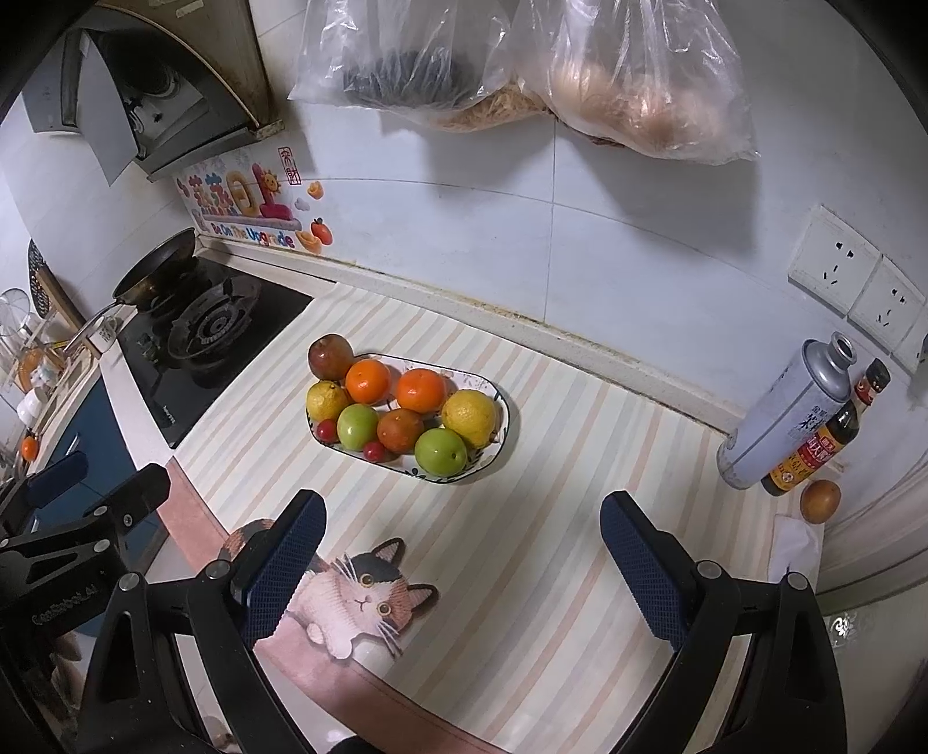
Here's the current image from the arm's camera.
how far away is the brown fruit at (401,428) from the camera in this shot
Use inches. 15.8 in
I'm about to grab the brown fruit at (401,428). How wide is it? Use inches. 2.0 in
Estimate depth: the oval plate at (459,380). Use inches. 18.9 in
